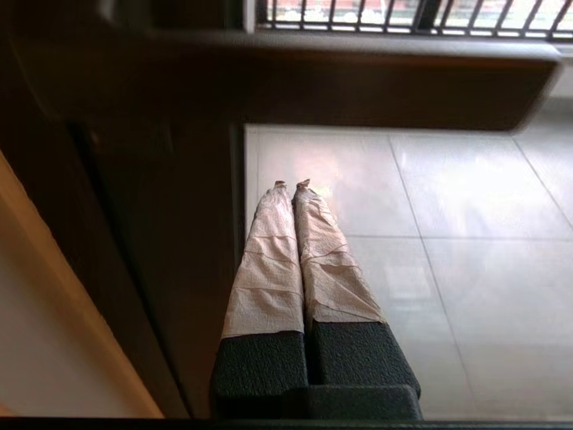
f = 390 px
Query: If I'm looking through this camera, how far away is the spot at pixel (571, 53)? A rough figure will do. Use a full sentence.
Result: The camera is separated from the spot at pixel (571, 53) by 1.9 meters.
Query: If I'm looking through this camera, how far away is the spot at pixel (379, 220)? A rough figure will do. Use a full sentence.
Result: The camera is separated from the spot at pixel (379, 220) by 1.5 meters.
Query: If I'm looking through this camera, how far away is the spot at pixel (502, 208)? A rough figure will do. Use a full sentence.
Result: The camera is separated from the spot at pixel (502, 208) by 1.6 meters.
Query: If I'm looking through this camera, how far away is the spot at pixel (558, 109)? A rough figure will do. Use a full sentence.
Result: The camera is separated from the spot at pixel (558, 109) by 2.0 meters.
Query: If I'm looking through this camera, how far away is the spot at pixel (557, 166)? A rough figure will do. Use a full sentence.
Result: The camera is separated from the spot at pixel (557, 166) by 1.8 meters.
